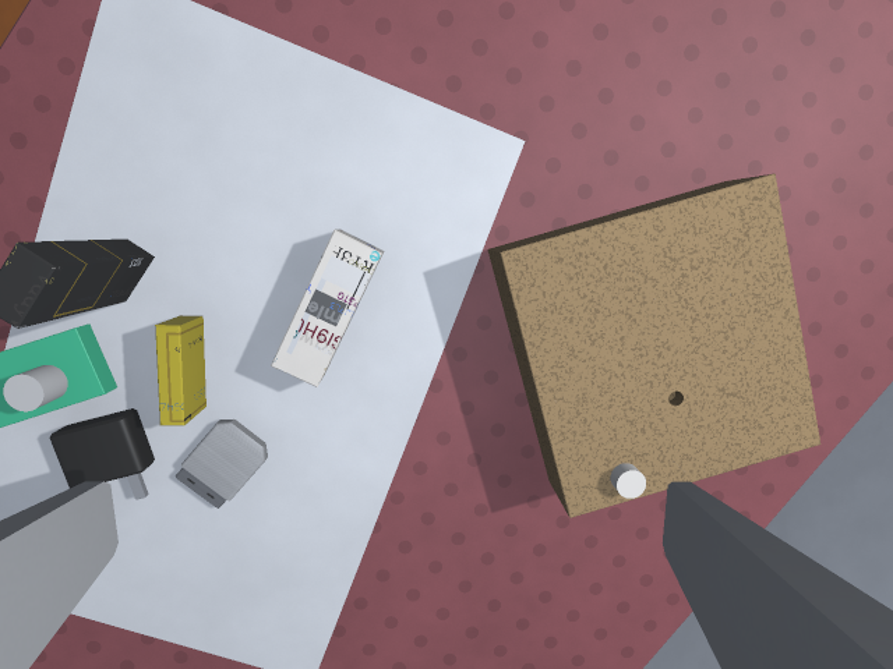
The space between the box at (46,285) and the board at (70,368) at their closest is 2 centimeters.
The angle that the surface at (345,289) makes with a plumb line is 90°.
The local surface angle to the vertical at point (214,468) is 90°.
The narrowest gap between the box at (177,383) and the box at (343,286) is 5 centimeters.
